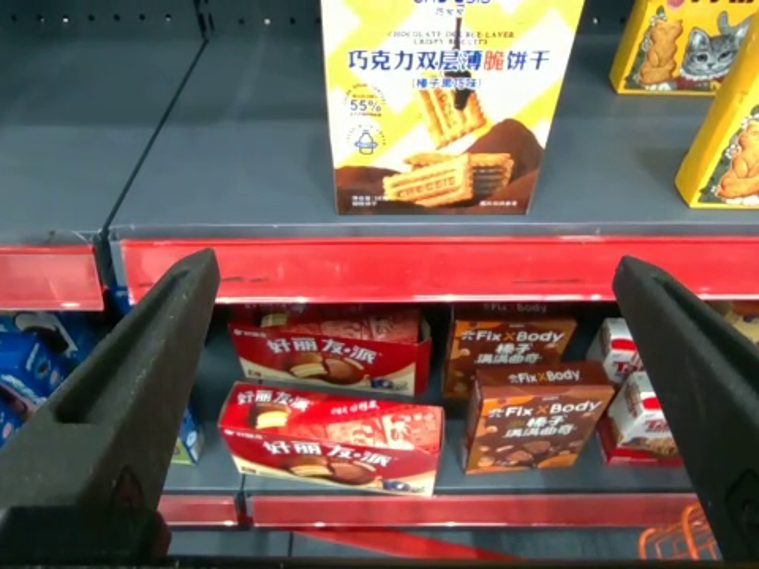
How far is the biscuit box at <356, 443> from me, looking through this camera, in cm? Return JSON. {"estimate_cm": 50.6}
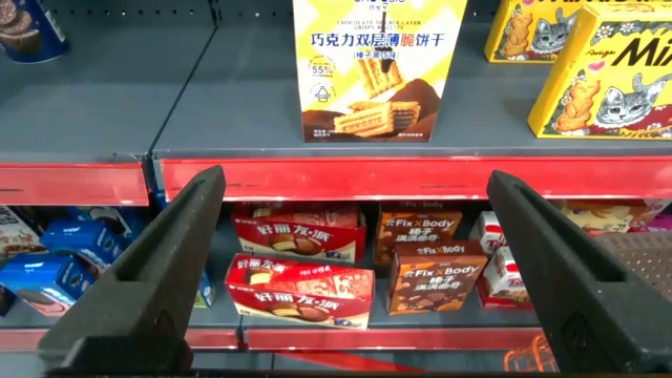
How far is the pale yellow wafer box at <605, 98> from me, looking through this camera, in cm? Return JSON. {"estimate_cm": 27.9}
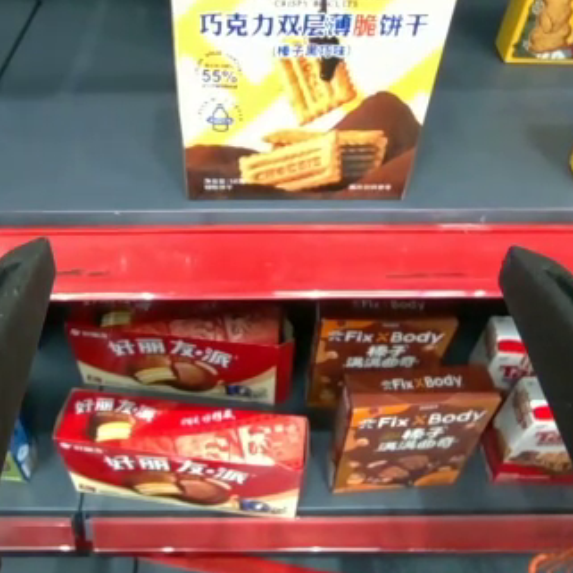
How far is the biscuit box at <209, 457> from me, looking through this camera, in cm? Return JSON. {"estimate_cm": 50.5}
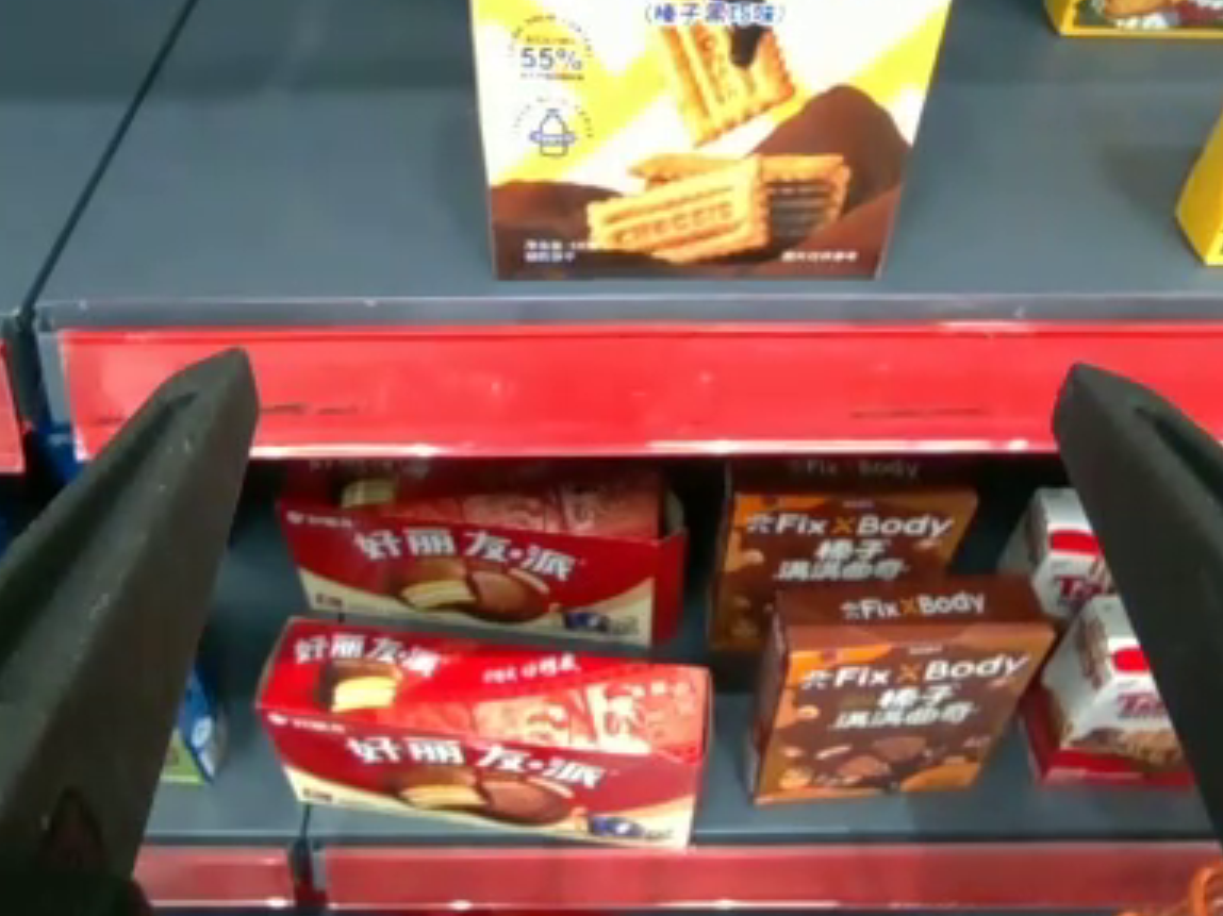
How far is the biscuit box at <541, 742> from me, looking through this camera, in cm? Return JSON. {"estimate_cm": 50.7}
